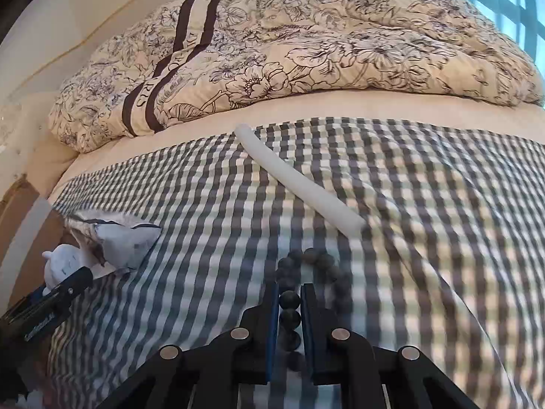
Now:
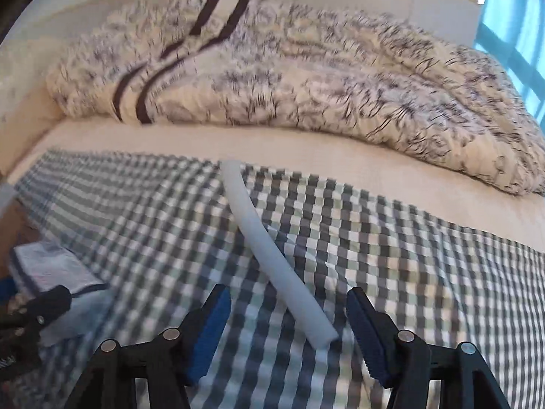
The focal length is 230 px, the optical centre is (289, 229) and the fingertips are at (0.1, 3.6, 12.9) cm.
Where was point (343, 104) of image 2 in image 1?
[324, 62]
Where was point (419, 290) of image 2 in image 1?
[430, 178]
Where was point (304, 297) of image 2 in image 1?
[327, 198]
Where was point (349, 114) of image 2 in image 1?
[332, 69]
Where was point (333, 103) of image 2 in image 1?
[316, 63]
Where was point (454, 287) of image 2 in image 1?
[462, 172]
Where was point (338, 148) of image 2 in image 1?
[332, 98]
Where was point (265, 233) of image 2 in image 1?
[285, 163]
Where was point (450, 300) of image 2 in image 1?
[462, 182]
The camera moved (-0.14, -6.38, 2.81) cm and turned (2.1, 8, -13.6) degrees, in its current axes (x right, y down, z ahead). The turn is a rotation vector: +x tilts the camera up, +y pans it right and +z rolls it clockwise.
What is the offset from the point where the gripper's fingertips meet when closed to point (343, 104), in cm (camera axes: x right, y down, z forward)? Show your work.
Same point in image 1: (324, 62)
Lens distortion: too large to triangulate
Estimated depth ~ 27.7 cm
Right of the camera ~ 7.5 cm
Down from the camera ~ -17.3 cm
Offset = (right, down, depth) - fingertips = (7.5, -17.3, 27.7) - (0.1, 3.6, 12.9) = (7.4, -20.9, 14.8) cm
Is that point where the fingertips would close? no
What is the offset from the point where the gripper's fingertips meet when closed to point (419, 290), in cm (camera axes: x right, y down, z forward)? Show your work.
Same point in image 1: (430, 178)
Lens distortion: too large to triangulate
Estimated depth ~ 16.9 cm
Right of the camera ~ 11.2 cm
Down from the camera ~ 5.2 cm
Offset = (right, down, depth) - fingertips = (11.2, 5.2, 16.9) - (0.1, 3.6, 12.9) = (11.1, 1.6, 4.0) cm
Is that point where the fingertips would close? no
